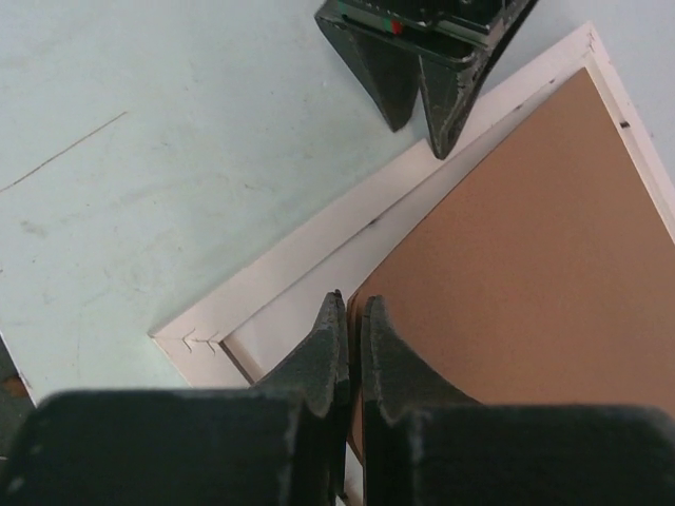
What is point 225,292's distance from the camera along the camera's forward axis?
0.633ft

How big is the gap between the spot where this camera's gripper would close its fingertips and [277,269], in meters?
0.06

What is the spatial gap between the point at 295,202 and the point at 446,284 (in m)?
0.09

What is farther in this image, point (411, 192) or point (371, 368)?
point (411, 192)

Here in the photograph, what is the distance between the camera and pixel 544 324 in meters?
0.24

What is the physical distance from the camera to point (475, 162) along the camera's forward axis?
260 mm

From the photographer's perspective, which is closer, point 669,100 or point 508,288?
point 508,288

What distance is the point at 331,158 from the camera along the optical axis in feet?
0.80

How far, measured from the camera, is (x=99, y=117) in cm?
19.9

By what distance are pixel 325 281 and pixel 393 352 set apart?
125 millimetres

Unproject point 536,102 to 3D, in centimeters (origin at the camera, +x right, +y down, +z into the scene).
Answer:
(12.9, -9.7, 28.7)

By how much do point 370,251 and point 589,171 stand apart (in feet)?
0.56

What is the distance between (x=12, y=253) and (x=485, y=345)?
20.8cm

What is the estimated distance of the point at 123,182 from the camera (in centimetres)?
20.0

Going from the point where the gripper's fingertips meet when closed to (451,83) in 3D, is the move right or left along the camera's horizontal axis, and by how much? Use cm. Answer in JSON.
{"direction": "right", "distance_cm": 3.9}

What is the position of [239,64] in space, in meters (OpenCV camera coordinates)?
(-0.048, -0.093, 0.227)

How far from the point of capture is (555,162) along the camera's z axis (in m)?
0.28

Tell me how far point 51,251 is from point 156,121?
0.07m

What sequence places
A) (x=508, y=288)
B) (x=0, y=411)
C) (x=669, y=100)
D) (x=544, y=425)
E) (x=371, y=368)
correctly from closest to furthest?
(x=544, y=425) → (x=371, y=368) → (x=0, y=411) → (x=508, y=288) → (x=669, y=100)

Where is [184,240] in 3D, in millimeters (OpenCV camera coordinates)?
(-69, -5, 208)

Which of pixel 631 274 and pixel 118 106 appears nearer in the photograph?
pixel 118 106

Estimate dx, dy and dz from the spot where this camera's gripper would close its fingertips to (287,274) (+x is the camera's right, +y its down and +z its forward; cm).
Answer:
(-2.8, -0.7, 5.5)

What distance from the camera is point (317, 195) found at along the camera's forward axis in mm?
236

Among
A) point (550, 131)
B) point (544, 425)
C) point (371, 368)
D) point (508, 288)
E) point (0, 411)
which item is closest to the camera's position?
point (544, 425)

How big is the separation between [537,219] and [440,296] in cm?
9.2

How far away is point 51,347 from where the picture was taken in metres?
0.18

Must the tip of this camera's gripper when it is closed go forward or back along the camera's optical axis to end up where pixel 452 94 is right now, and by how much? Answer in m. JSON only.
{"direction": "forward", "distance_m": 0.035}
